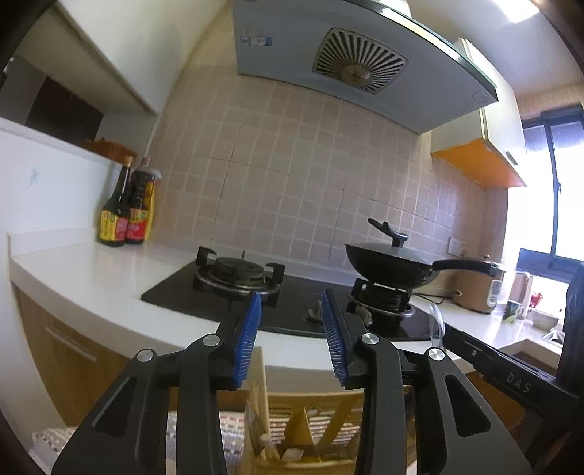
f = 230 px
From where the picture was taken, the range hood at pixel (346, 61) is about 22.4 in away.
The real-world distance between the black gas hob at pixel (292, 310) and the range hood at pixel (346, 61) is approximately 31.0 in.
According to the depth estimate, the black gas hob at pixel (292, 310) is 17.2 in from the camera.
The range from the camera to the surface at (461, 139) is 26.9 in.
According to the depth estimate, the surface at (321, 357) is 11.1 in from the camera.
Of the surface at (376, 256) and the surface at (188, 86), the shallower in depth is the surface at (376, 256).
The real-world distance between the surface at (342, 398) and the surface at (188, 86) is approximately 42.6 in.
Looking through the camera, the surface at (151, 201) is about 27.0 in away.
